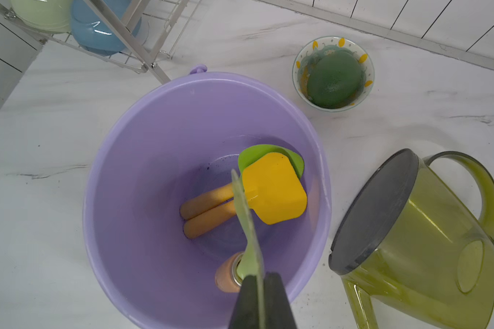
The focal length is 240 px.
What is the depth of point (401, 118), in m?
0.400
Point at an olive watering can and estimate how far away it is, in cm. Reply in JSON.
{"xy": [413, 254], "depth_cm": 25.3}
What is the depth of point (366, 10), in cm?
45.0
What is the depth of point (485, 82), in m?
0.409
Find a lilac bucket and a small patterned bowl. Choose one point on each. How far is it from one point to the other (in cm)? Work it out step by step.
Lilac bucket: pixel (173, 145), depth ≈ 29.0 cm
Small patterned bowl: pixel (320, 47), depth ≈ 38.6 cm
Offset across the image ≈ 24.7 cm
Depth offset = 38.6 − 29.0 = 9.6 cm
Distance = √(offset across the image² + depth offset²) = √(24.7² + 9.6²) = 26.5 cm
